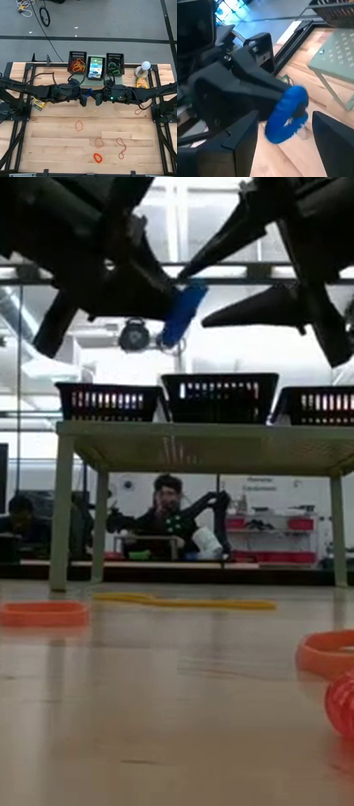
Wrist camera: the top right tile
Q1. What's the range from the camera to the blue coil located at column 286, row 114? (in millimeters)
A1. roughly 110 millimetres

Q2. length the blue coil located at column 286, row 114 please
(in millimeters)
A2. roughly 46 millimetres

